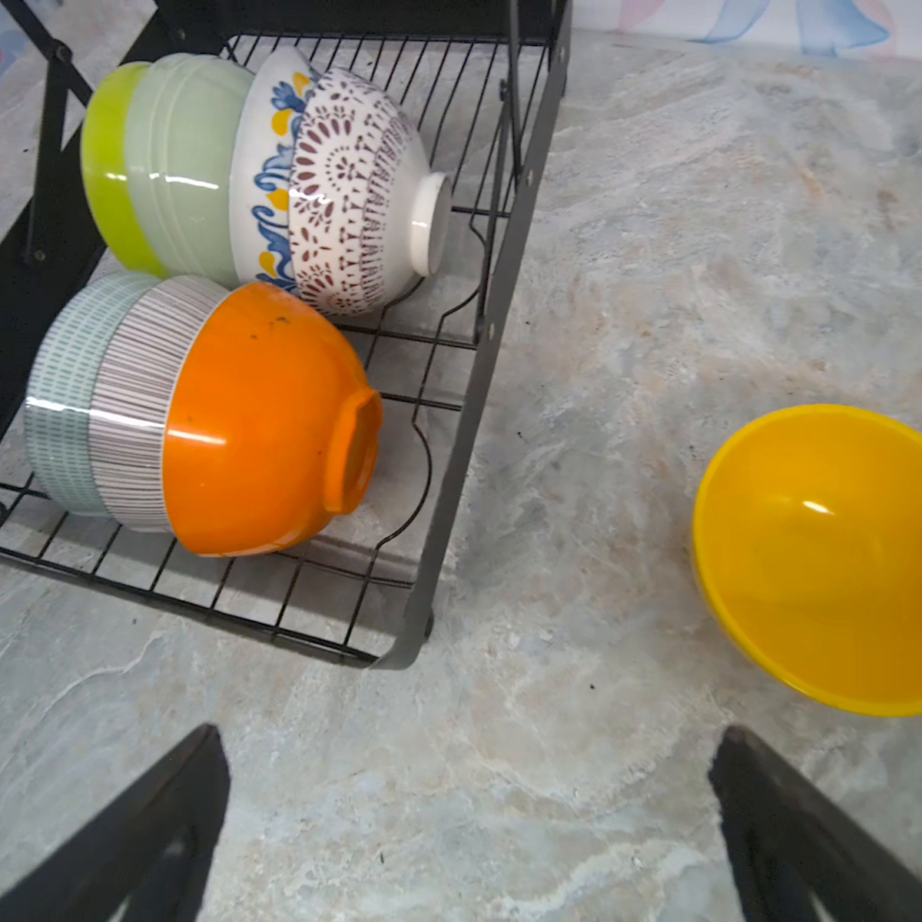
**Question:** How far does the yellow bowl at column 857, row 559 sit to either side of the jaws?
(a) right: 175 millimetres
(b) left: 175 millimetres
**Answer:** (a) right: 175 millimetres

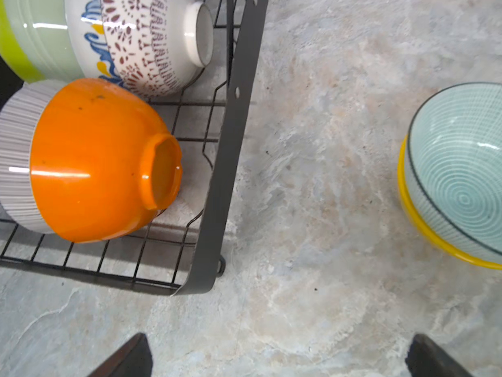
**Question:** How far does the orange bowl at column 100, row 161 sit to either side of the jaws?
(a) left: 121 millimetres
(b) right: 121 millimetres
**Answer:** (a) left: 121 millimetres

